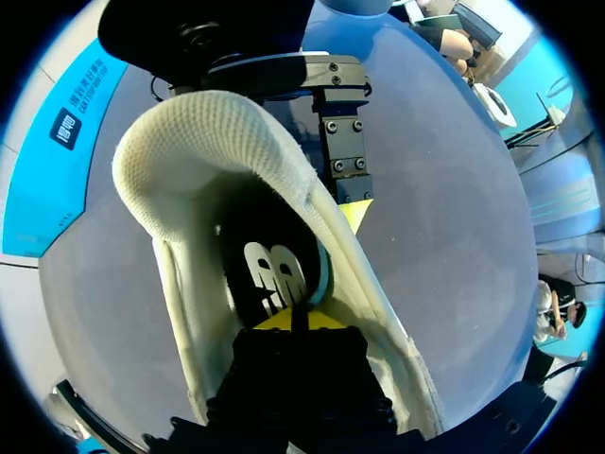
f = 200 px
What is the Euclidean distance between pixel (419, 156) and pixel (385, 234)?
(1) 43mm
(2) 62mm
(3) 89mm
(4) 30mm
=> (3)
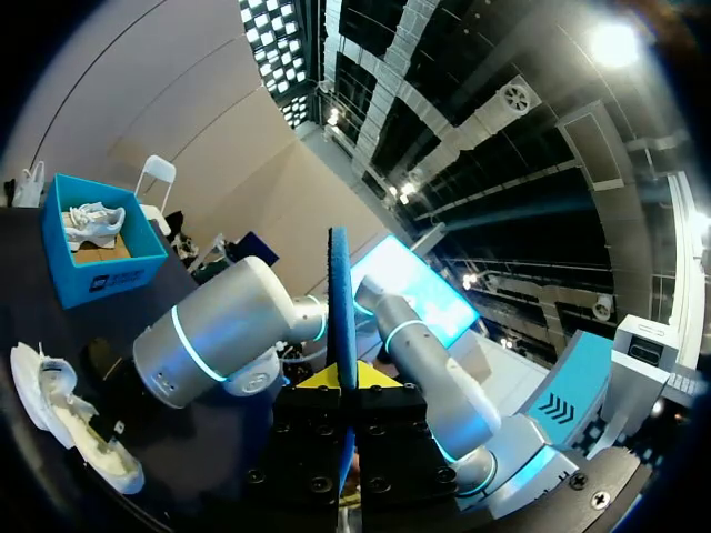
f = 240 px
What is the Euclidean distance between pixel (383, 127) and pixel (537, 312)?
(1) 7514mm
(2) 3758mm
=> (1)
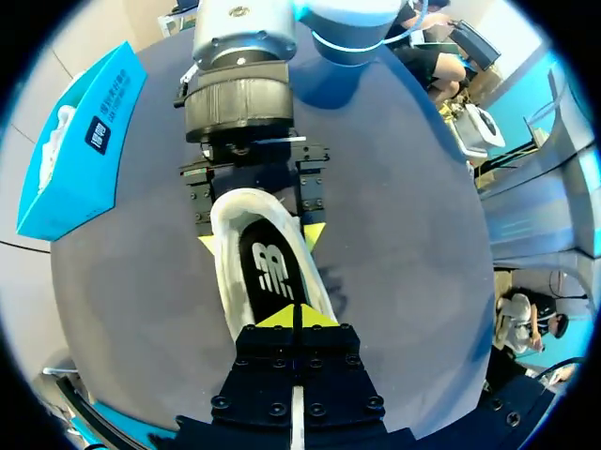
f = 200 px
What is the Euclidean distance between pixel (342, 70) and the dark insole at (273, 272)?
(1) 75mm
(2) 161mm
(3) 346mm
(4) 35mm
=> (3)
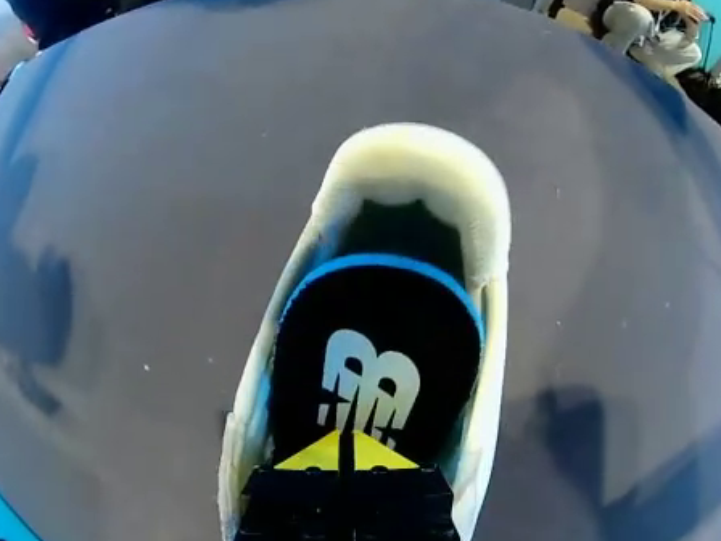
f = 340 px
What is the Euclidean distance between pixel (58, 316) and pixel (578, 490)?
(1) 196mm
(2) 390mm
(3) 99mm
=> (2)
